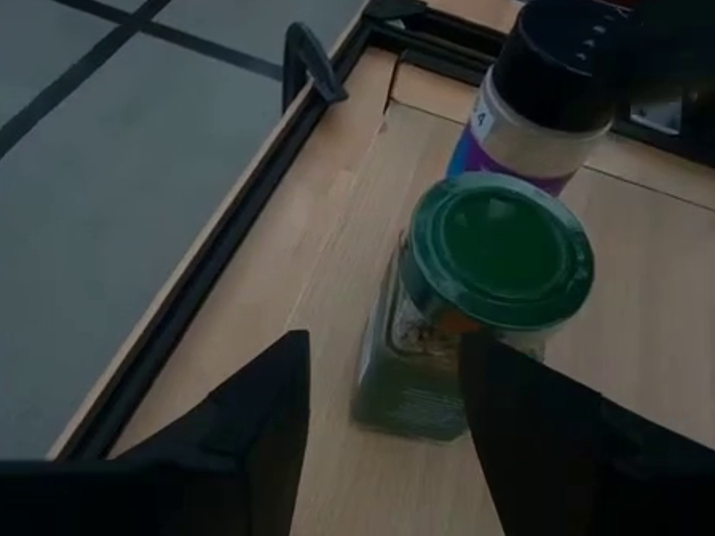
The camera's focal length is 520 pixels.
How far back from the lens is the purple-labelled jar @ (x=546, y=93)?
0.166m
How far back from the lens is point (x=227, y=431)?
0.064m
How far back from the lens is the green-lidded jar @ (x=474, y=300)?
0.117m
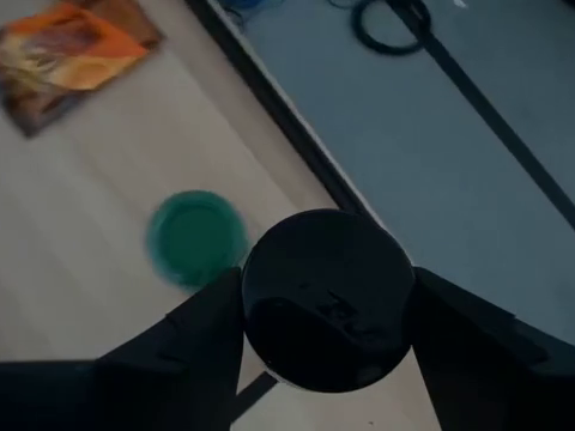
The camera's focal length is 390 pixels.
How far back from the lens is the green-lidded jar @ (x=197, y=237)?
0.183m
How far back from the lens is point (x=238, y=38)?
0.465m
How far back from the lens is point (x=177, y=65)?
0.302m
